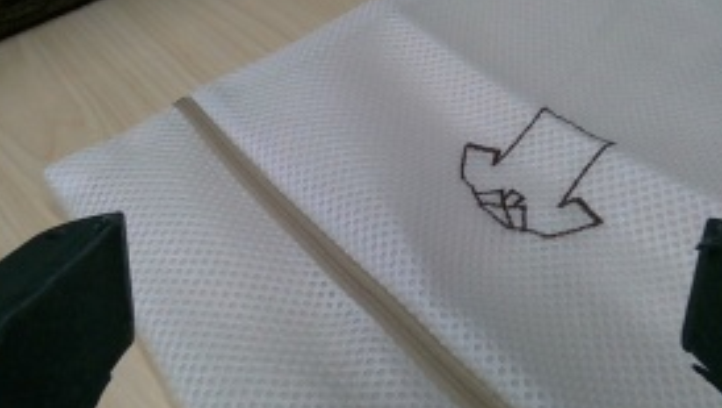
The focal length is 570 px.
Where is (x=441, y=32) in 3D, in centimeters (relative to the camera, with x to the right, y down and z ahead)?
(4.3, -9.2, 30.4)

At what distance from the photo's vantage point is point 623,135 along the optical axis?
0.25 metres

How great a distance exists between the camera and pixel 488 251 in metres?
0.21

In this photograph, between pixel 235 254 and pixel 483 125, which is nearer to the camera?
pixel 235 254

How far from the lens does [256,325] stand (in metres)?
0.19

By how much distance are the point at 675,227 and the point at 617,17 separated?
0.488 feet

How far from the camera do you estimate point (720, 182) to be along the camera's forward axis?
0.761 ft

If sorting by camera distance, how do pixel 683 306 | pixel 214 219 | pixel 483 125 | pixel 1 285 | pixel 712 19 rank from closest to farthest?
pixel 1 285 → pixel 683 306 → pixel 214 219 → pixel 483 125 → pixel 712 19

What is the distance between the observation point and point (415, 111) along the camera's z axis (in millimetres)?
264

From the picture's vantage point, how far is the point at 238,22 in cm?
32.2

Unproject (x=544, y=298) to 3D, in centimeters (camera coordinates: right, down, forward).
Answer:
(6.4, 3.3, 20.1)

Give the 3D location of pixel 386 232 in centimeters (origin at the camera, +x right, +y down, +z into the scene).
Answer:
(0.9, 1.1, 21.6)

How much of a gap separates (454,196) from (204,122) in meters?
0.12

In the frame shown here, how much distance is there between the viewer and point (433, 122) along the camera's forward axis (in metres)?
0.26

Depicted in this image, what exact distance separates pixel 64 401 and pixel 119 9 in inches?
12.62

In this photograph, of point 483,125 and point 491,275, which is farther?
point 483,125

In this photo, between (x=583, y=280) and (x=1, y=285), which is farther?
(x=583, y=280)

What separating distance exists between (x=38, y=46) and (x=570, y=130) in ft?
0.94

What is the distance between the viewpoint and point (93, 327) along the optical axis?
0.255 feet

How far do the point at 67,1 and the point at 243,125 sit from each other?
0.16 m

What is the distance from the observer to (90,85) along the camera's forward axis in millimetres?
291

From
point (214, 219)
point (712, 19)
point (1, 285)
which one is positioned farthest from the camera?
point (712, 19)

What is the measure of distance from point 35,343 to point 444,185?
0.18m
